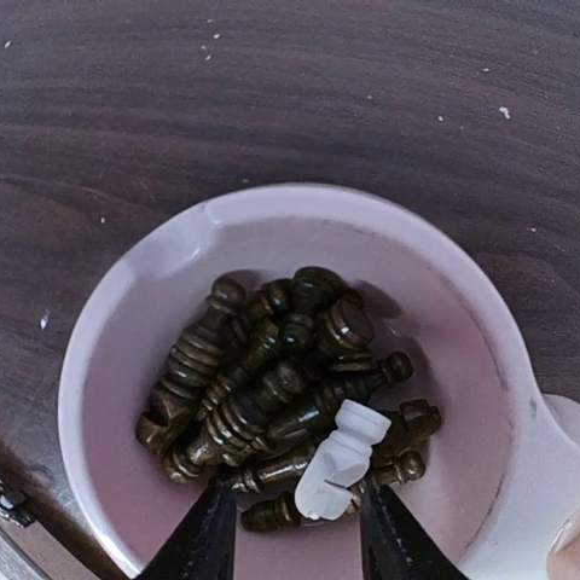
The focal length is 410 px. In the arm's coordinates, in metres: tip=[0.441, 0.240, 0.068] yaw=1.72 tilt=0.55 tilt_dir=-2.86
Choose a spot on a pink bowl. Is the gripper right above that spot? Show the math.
Pink bowl: at (110, 326)
Going straight down, the gripper lands at: (303, 478)
Offset right in the picture ≈ -0.053 m
Offset up in the picture ≈ 0.046 m
Picture right, in the arm's axes = (cos(yaw), sin(yaw)) = (cos(1.72), sin(1.72)) = (-0.149, 0.989)
Picture up, in the arm's axes = (-sin(yaw), cos(yaw)) = (-0.989, -0.149)
Move = offset right * picture right + offset up * picture up = -0.053 * (-0.149, 0.989) + 0.046 * (-0.989, -0.149) = (-0.038, -0.059) m
Target = tip + move = (0.441, 0.240) + (-0.038, -0.059) = (0.403, 0.181) m
Distance to move = sqrt((-0.038)^2 + (-0.059)^2) = 0.070 m
Lined up (within 0.02 m)? 0.070 >= 0.02, so no
